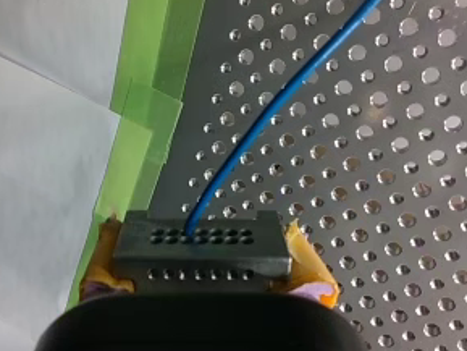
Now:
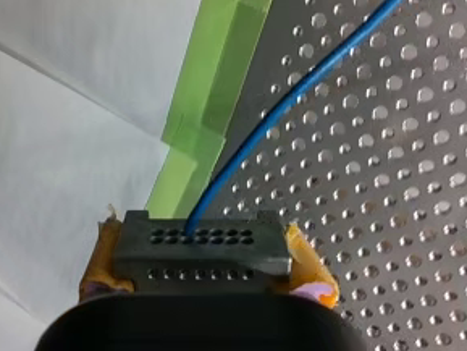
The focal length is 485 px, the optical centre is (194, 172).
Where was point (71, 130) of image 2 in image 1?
[10, 106]
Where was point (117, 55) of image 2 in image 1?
[50, 14]
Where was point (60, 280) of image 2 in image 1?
[18, 276]
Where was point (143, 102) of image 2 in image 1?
[85, 67]
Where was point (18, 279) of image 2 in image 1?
out of view
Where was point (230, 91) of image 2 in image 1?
[182, 45]
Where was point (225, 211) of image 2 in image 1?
[190, 185]
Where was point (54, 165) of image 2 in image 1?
out of view
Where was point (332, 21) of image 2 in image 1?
out of view
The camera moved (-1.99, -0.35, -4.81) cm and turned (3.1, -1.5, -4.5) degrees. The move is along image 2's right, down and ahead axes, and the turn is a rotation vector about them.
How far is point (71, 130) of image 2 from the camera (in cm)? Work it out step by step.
In image 1: (10, 106)
Lens distortion: small
With the camera's turn undone = (10, 106) rotated by (-3.1, 1.5, 4.5) degrees = (30, 120)
Disparity in x = 30 - 71 = -41 px
Pixels from centre = 30 - 194 = -164 px
Depth = (focal length · move right - pixels from centre · move ahead) / disparity = (485 · (-1.99) - (-164) · (-4.81)) / (-41) = (-965.15 - 788.84) / (-41) = -1753.99 / (-41) = 42.8 cm
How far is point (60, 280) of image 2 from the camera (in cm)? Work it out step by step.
In image 1: (18, 276)
Lens distortion: small
With the camera's turn undone = (18, 276) rotated by (-3.1, 1.5, 4.5) degrees = (22, 289)
Disparity in x = 22 - 60 = -38 px
Pixels from centre = 22 - 194 = -172 px
Depth = (focal length · move right - pixels from centre · move ahead) / disparity = (485 · (-1.99) - (-172) · (-4.81)) / (-38) = (-965.15 - 827.32) / (-38) = -1792.47 / (-38) = 47.2 cm
